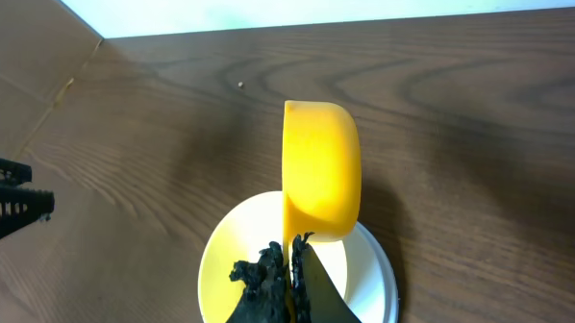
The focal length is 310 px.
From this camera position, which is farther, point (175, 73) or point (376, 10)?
point (175, 73)

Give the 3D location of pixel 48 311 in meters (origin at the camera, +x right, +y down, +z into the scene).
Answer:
(-0.332, 0.209, 0.420)

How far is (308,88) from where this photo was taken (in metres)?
0.400

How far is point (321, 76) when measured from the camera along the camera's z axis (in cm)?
40.0

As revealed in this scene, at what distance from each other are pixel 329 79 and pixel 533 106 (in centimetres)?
20.7

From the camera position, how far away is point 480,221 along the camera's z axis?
25.2cm

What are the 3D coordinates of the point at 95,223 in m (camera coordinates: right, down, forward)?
(-0.292, 0.095, 0.465)

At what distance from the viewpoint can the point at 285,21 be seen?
18.81 inches

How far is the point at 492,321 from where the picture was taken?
22.0 centimetres

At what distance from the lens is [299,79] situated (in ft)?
1.365

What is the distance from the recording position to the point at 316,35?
1.445ft

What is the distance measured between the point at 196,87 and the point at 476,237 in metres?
0.439

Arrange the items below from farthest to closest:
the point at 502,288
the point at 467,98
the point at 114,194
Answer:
the point at 114,194 → the point at 467,98 → the point at 502,288

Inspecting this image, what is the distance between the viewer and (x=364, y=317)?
0.221 meters

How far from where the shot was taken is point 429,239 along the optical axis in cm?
26.1

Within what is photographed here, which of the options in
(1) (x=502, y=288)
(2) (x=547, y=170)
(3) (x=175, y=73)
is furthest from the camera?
(3) (x=175, y=73)

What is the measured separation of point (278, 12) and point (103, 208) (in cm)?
40.2

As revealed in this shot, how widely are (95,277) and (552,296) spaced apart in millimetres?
484

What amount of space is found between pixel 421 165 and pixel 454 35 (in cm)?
16.1

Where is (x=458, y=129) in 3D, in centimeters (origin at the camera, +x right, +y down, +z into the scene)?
(15.9, -3.0, 29.3)

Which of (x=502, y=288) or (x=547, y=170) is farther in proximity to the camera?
(x=547, y=170)

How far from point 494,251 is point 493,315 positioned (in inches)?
1.79

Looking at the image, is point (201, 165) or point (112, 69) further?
point (112, 69)
